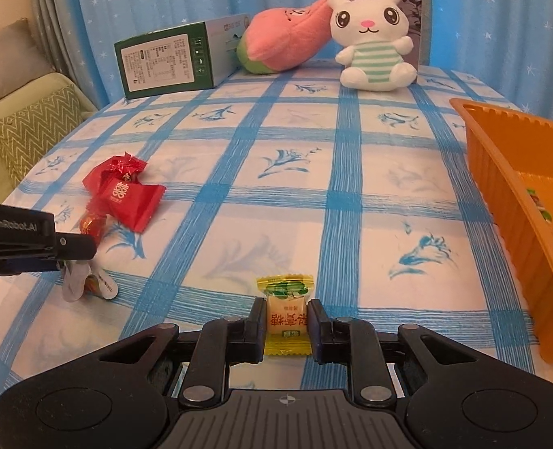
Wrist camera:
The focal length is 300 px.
> the box seen at column 166, row 61 or the table seen at column 369, row 164 nearer to camera
the table
> Which is at less depth: point column 233, row 373 or point column 302, row 188?
Looks like point column 233, row 373.
> How far is point column 220, row 12 from where the picture was taken?
70cm or so.
